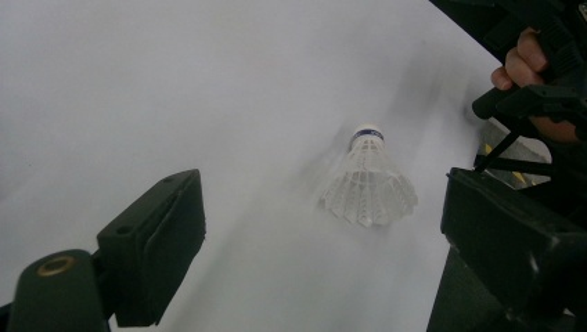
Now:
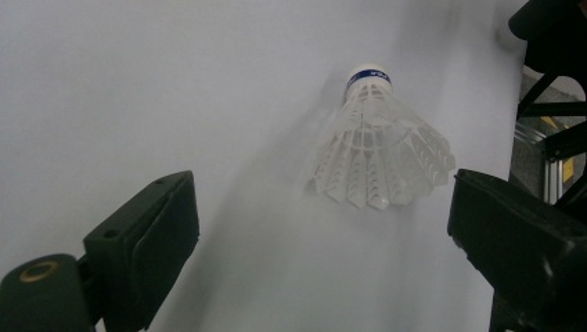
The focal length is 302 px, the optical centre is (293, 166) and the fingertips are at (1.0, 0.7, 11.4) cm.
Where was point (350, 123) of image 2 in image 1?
[355, 167]
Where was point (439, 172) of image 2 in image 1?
[407, 206]
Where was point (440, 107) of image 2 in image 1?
[416, 159]
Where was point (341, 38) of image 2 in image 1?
[352, 99]
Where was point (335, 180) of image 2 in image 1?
[337, 202]
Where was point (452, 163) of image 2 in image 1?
[415, 202]
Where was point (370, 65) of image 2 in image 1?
[371, 125]
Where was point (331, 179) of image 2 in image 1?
[335, 200]
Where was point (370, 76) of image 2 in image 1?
[370, 134]
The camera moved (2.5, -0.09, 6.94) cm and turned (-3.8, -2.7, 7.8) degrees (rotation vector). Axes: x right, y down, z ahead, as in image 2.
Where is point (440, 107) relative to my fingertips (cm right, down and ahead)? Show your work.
In image 1: (416, 159)
Lens distortion: small
With the camera's turn undone = (416, 159) rotated by (3.8, 2.7, -7.8) degrees = (430, 121)
Shift in y = 121 − 107 = 14 px
Pixels from centre = 121 − 166 = -45 px
Depth = (focal length × move down − pixels from centre × move ahead) / shift = (302 × (-0.09) − (-45) × 6.94) / 14 = (-27.18 − (-312.3)) / 14 = 285.12 / 14 = 20.4 cm
Right of the camera = (x − centre x) × depth / focal length = (440 − 293) × 20.4 / 302 = 9.9 cm
Down from the camera = (y − centre y) × depth / focal length = (107 − 166) × 20.4 / 302 = -4.0 cm
From the fingertips = (right, down, depth) − fingertips = (9.9, -4.0, 20.4) − (1.0, 0.7, 11.4) = (8.9, -4.7, 9.0) cm
Between the fingers? no
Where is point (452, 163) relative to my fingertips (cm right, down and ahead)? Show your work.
In image 1: (415, 202)
Lens distortion: small
With the camera's turn undone = (415, 202) rotated by (3.8, 2.7, -7.8) degrees = (434, 164)
Shift in x = 434 − 452 = -18 px
Pixels from centre = 434 − 293 = 141 px
Depth = (focal length × move right − pixels from centre × move ahead) / shift = (302 × 2.5 − 141 × 6.94) / (-18) = (755 − 978.54) / (-18) = -223.54 / (-18) = 12.4 cm
Right of the camera = (x − centre x) × depth / focal length = (452 − 293) × 12.4 / 302 = 6.5 cm
Down from the camera = (y − centre y) × depth / focal length = (163 − 166) × 12.4 / 302 = -0.1 cm
From the fingertips = (right, down, depth) − fingertips = (6.5, -0.1, 12.4) − (1.0, 0.7, 11.4) = (5.5, -0.8, 1.0) cm
Between the fingers? no
